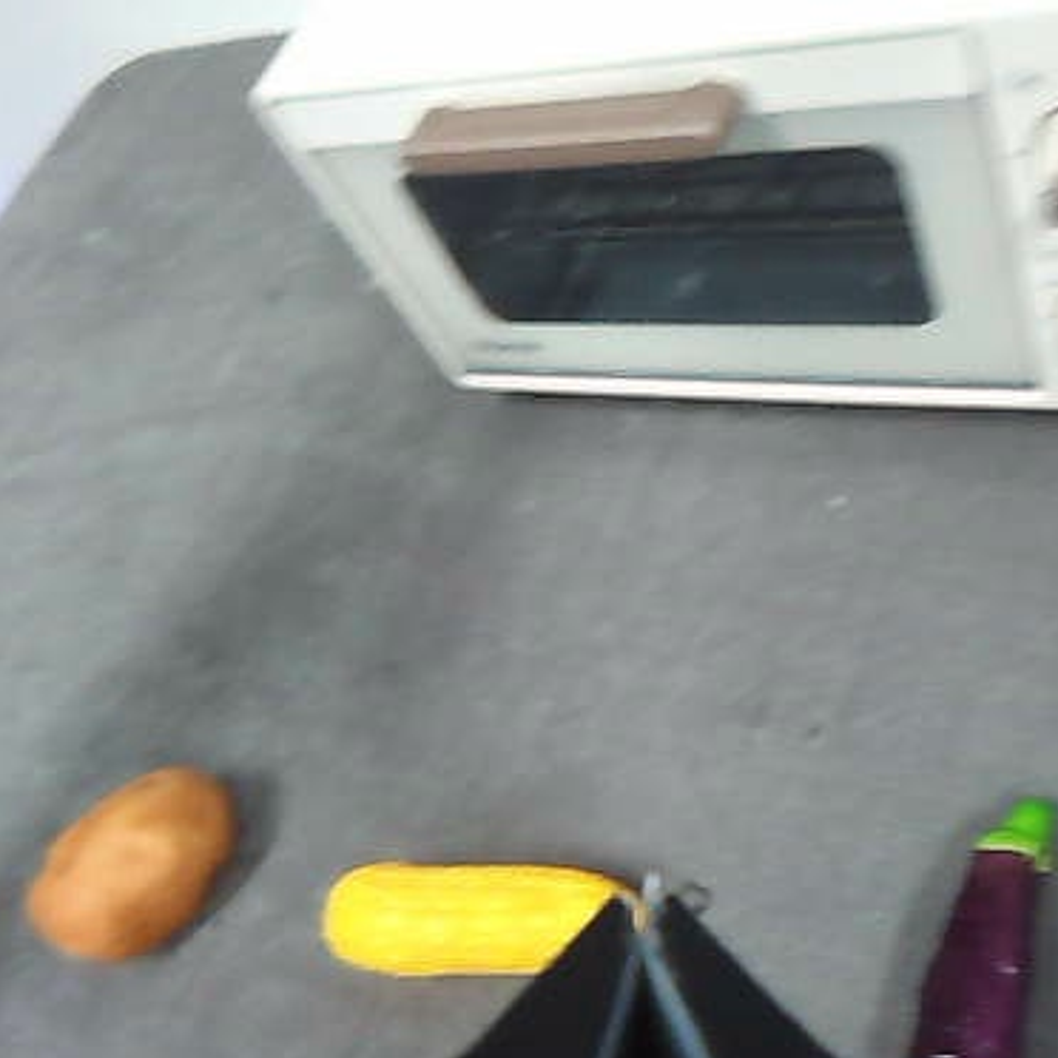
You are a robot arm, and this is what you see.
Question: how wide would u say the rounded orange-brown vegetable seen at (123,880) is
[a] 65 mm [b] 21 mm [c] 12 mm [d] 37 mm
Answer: a

